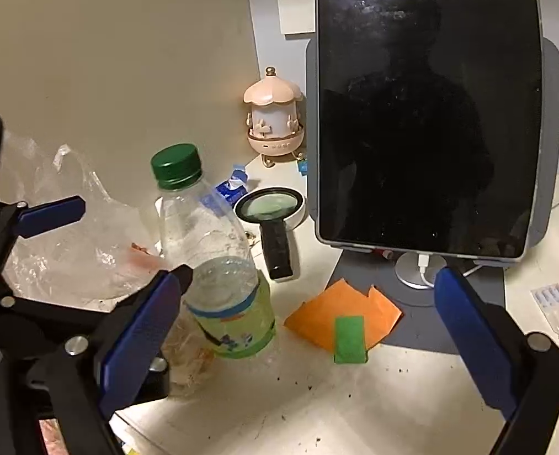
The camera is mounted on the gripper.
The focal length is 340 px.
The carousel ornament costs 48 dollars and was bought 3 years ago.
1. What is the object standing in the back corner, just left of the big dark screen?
A pink carousel-shaped ornament
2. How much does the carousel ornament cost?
The carousel ornament costs 48 dollars.
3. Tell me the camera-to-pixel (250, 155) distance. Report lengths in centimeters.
Looks like 69.1 centimetres.
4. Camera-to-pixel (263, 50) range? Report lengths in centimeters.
Roughly 61.7 centimetres.
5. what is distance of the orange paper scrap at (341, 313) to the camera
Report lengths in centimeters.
The depth is 34.2 centimetres.
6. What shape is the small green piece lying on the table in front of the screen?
Roughly rectangular
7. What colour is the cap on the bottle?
The bottle's cap is green.
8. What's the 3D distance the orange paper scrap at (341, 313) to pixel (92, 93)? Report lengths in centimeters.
I'd say 39.6 centimetres.
